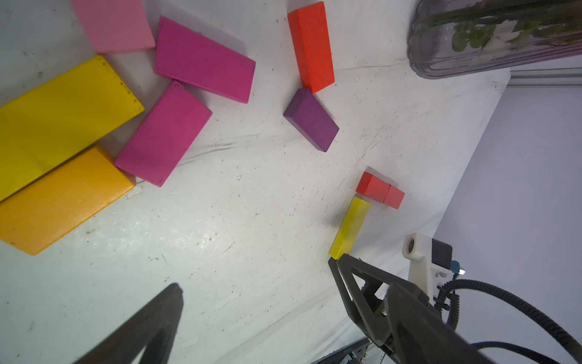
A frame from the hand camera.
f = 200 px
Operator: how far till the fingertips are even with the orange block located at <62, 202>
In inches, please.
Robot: Approx. 1.3 inches.
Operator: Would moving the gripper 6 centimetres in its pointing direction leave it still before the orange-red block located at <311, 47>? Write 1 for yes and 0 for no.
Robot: 1
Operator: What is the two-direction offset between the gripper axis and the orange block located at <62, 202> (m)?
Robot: To center the orange block located at <62, 202> on the tool axis, the gripper moves 0.123 metres to the left and 0.027 metres up.
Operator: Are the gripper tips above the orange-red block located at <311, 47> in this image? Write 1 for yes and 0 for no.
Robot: 0.
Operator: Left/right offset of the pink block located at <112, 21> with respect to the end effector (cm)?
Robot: Best guess: 8.7 centimetres to the left.
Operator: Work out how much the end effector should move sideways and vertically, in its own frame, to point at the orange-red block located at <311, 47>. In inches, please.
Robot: The gripper should go 0.8 inches to the right and 4.0 inches up.
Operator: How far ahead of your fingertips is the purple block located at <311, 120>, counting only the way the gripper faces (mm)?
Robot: The purple block located at <311, 120>: 130 millimetres.
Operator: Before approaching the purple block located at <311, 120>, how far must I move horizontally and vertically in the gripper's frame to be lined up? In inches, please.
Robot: Aligning the claw with the purple block located at <311, 120> in the tool frame takes 0.9 inches to the right and 1.9 inches up.
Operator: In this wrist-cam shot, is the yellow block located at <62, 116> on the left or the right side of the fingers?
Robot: left
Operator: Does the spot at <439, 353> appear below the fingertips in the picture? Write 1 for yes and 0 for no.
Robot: 1.
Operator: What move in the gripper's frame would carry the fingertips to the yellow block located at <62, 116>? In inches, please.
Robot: Measured from the fingertips in the end effector's frame, the yellow block located at <62, 116> lies 4.4 inches to the left, 2.7 inches up and 1.7 inches forward.
